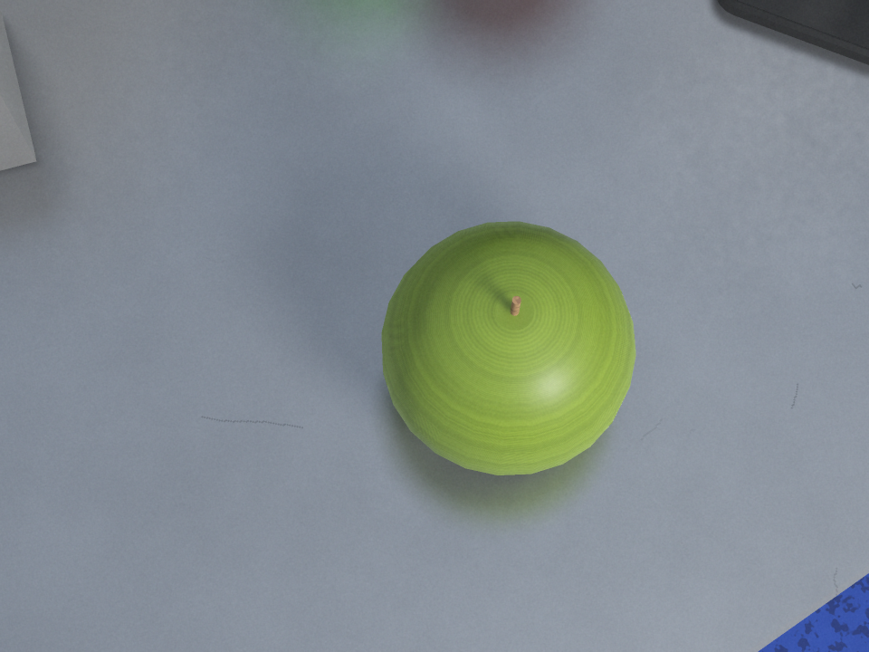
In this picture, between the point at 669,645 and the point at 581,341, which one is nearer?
the point at 581,341

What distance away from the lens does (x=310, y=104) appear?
0.561 meters

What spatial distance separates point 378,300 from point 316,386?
0.036 meters

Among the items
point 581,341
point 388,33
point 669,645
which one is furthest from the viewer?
point 388,33

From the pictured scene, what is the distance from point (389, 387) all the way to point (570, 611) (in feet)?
0.303

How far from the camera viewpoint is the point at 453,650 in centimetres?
50.5

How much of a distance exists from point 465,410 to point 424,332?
0.025 metres

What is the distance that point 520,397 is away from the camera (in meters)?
0.462

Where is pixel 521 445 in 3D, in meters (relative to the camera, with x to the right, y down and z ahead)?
(0.025, 0.034, 0.471)

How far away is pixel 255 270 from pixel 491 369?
11.5cm

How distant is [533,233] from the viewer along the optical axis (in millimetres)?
483

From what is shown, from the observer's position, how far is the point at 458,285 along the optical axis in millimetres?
469

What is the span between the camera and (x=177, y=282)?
54.1 cm

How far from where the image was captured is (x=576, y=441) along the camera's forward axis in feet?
1.570

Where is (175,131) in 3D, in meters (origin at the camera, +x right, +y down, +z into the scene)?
(-0.089, -0.066, 0.557)

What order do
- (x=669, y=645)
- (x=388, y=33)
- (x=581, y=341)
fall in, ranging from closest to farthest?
(x=581, y=341) → (x=669, y=645) → (x=388, y=33)

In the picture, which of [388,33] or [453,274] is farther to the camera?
[388,33]

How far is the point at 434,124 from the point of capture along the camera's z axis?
0.559m

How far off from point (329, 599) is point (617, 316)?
0.127m

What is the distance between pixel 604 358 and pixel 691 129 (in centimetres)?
12.4

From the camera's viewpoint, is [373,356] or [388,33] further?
[388,33]

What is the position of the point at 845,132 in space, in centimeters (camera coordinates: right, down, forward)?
(14.1, -6.6, 56.0)

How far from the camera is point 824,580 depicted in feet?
1.683
